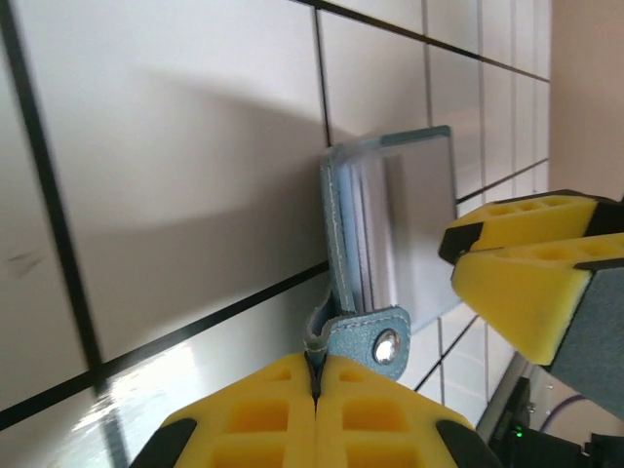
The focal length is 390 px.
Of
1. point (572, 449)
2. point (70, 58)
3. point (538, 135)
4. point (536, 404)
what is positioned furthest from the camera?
point (536, 404)

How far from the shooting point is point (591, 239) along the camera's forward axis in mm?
127

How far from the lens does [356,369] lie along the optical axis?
0.270 feet

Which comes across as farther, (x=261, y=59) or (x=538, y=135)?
(x=538, y=135)

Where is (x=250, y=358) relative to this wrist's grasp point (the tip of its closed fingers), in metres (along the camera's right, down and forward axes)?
(-0.021, 0.006, 0.034)

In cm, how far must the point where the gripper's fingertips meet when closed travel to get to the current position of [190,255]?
4.8

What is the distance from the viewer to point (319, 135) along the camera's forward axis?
0.490ft

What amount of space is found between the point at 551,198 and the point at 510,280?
0.234 feet

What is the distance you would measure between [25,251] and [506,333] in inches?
5.34

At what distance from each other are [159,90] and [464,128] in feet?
0.756

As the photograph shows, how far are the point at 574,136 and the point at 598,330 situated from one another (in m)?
0.545

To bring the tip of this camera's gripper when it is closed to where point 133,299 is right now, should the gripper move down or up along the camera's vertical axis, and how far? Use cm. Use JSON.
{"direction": "up", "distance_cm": 1.8}

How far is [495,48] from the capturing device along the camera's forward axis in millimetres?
318

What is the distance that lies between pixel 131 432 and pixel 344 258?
83 mm

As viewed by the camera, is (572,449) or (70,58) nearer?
(70,58)

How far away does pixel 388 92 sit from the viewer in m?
0.188

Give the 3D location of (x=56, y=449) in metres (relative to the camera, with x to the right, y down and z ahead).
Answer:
(-0.057, 0.048, 0.085)

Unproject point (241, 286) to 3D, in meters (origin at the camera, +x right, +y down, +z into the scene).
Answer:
(-0.022, 0.016, 0.124)

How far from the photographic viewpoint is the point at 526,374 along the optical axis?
484 millimetres

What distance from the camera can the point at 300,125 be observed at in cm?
14.1

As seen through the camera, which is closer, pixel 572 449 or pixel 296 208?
pixel 296 208

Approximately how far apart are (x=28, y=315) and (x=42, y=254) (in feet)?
0.042

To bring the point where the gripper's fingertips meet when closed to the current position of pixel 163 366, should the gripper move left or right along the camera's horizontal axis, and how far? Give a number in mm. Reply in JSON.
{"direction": "left", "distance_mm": 41}

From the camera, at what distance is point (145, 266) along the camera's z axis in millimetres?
99

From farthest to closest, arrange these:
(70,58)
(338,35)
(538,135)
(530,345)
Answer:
(538,135) → (338,35) → (530,345) → (70,58)

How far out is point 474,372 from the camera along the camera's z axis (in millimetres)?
319

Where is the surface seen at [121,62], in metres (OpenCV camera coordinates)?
(-0.045, -0.042, 0.092)
